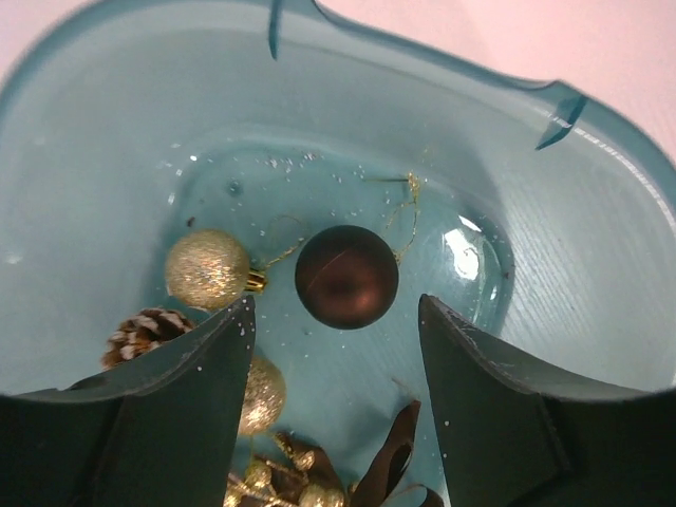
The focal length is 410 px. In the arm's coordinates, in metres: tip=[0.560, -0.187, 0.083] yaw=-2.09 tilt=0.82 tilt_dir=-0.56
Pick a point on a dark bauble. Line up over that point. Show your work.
Dark bauble: at (345, 268)
Going straight down, the gripper lands at: (335, 296)
Error right in the picture: about 0.004 m
Error up in the picture: about 0.011 m
Picture right, in the arm's axes = (cos(yaw), sin(yaw)) = (cos(-2.09), sin(-2.09)) = (-0.496, -0.868)
Picture up, in the arm's axes = (-sin(yaw), cos(yaw)) = (0.868, -0.496)
Move = error right * picture right + error up * picture up = 0.004 * (-0.496, -0.868) + 0.011 * (0.868, -0.496) = (0.008, -0.009) m
New position = tip + move = (0.560, -0.187) + (0.008, -0.009) = (0.568, -0.196) m
Distance to move = sqrt(0.008^2 + (-0.009)^2) = 0.012 m
Lined up before the move (within 0.02 m)? 0.012 < 0.02, so yes
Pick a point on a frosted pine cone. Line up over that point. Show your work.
Frosted pine cone: at (151, 327)
Going straight down, the gripper lands at: (335, 296)
Error right in the picture: about -0.082 m
Error up in the picture: about -0.014 m
Picture right, in the arm's axes = (cos(yaw), sin(yaw)) = (cos(-2.09), sin(-2.09)) = (-0.496, -0.868)
Picture up, in the arm's axes = (-sin(yaw), cos(yaw)) = (0.868, -0.496)
Move = error right * picture right + error up * picture up = -0.082 * (-0.496, -0.868) + (-0.014) * (0.868, -0.496) = (0.029, 0.078) m
New position = tip + move = (0.560, -0.187) + (0.029, 0.078) = (0.589, -0.109) m
Distance to move = sqrt(0.029^2 + 0.078^2) = 0.083 m
Lined up before the move (within 0.02 m)? 0.083 >= 0.02, so no
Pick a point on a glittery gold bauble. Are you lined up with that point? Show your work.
Glittery gold bauble: at (266, 386)
Going straight down, the gripper lands at: (335, 296)
Error right in the picture: about -0.032 m
Error up in the picture: about -0.044 m
Picture right, in the arm's axes = (cos(yaw), sin(yaw)) = (cos(-2.09), sin(-2.09)) = (-0.496, -0.868)
Picture up, in the arm's axes = (-sin(yaw), cos(yaw)) = (0.868, -0.496)
Move = error right * picture right + error up * picture up = -0.032 * (-0.496, -0.868) + (-0.044) * (0.868, -0.496) = (-0.022, 0.050) m
New position = tip + move = (0.560, -0.187) + (-0.022, 0.050) = (0.538, -0.137) m
Distance to move = sqrt((-0.022)^2 + 0.050^2) = 0.055 m
Lined up (within 0.02 m)? 0.055 >= 0.02, so no
